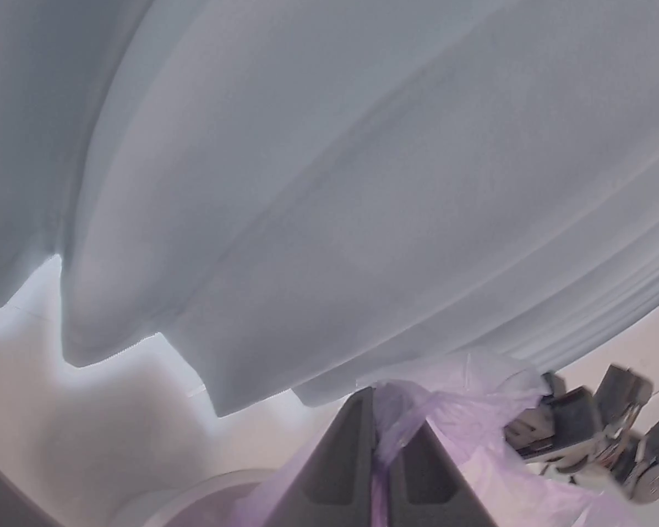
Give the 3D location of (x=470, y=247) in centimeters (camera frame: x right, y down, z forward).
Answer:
(10.0, -1.1, 18.6)

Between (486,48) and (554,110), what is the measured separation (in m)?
0.06

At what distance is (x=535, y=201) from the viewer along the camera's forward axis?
0.518 ft

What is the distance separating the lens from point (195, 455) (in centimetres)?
35.7

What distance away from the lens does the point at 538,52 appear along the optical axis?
0.13m

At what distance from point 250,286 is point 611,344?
2426 millimetres

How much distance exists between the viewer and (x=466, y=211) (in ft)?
0.60

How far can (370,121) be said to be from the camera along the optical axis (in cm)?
19.4

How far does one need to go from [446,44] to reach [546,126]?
0.09 metres

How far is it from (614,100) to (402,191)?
0.554ft

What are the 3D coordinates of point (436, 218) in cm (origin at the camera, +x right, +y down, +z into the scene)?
(7.6, -3.2, 19.3)

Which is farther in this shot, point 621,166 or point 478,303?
point 478,303

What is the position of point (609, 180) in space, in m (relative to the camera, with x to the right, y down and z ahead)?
(0.184, -0.054, 0.129)

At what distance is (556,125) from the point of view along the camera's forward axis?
13.8 cm

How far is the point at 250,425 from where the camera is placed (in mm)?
442

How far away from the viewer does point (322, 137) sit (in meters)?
0.20

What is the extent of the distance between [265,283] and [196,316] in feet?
0.43

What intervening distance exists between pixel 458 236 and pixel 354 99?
12.3 cm

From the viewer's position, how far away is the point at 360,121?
19.7cm

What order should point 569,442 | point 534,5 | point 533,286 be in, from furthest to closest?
point 533,286 → point 569,442 → point 534,5

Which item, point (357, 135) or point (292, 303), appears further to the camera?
point (292, 303)

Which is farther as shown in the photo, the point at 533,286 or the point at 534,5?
the point at 533,286

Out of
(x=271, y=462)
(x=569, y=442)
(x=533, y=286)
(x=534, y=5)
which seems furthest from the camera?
(x=271, y=462)
